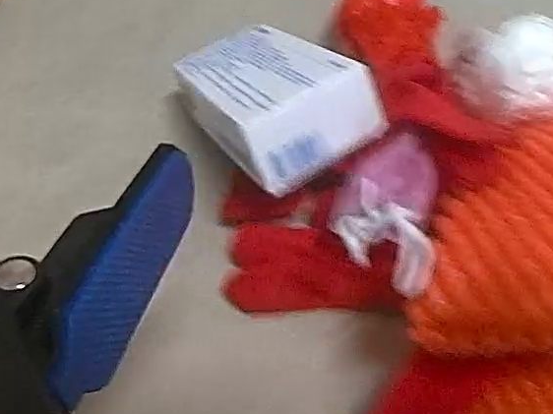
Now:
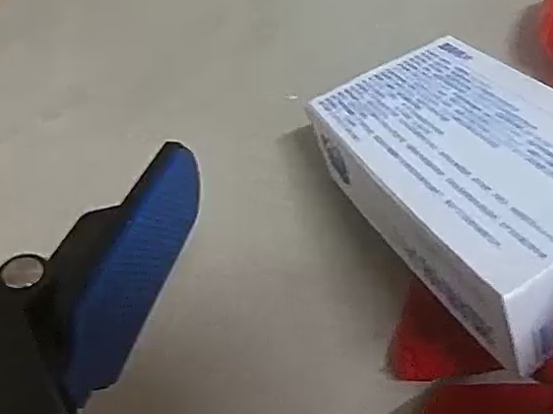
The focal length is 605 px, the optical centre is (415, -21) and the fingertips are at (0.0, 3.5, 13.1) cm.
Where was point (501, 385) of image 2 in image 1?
[285, 227]
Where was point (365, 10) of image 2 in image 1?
[224, 18]
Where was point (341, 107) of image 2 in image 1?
[187, 62]
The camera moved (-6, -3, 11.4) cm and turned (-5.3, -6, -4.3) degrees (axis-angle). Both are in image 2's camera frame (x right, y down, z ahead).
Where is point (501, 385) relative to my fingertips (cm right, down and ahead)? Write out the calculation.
In image 1: (285, 227)
Lens distortion: too large to triangulate
Estimated depth ≈ 13.0 cm
Right of the camera ≈ 2.2 cm
Down from the camera ≈ 10.6 cm
Offset = (right, down, depth) − fingertips = (2.2, 10.6, 13.0) − (0.0, 3.5, 13.1) = (2.2, 7.1, -0.1) cm
Between the fingers? no
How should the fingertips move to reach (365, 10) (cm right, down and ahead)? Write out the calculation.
In image 1: (224, 18)
Lens distortion: too large to triangulate
Estimated depth ≈ 26.7 cm
Right of the camera = (x − centre x) × depth ÷ focal length = (365 − 415) × 26.7 ÷ 605 = -2.2 cm
Down from the camera = (y − centre y) × depth ÷ focal length = (10 − (-21)) × 26.7 ÷ 605 = 1.4 cm
Offset = (right, down, depth) − fingertips = (-2.2, 1.4, 26.7) − (0.0, 3.5, 13.1) = (-2.2, -2.1, 13.6) cm
Between the fingers? no
